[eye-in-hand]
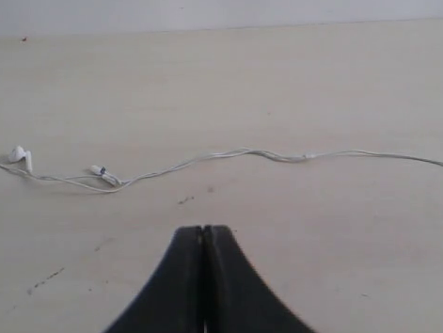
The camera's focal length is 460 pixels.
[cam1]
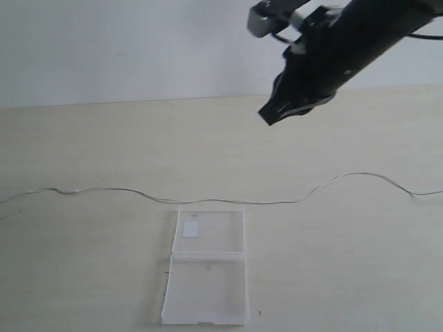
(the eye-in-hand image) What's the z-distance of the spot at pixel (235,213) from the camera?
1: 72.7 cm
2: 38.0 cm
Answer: 2
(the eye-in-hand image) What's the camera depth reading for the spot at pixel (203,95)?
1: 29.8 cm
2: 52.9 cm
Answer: 2
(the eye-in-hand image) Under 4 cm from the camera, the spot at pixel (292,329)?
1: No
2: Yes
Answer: 1
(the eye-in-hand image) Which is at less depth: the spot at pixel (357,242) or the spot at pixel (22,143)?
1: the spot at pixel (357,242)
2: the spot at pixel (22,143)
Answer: 1
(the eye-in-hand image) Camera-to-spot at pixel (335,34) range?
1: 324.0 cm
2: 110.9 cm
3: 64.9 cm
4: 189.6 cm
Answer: 3
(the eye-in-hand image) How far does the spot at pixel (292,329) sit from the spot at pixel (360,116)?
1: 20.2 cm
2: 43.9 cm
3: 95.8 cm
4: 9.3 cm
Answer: 2
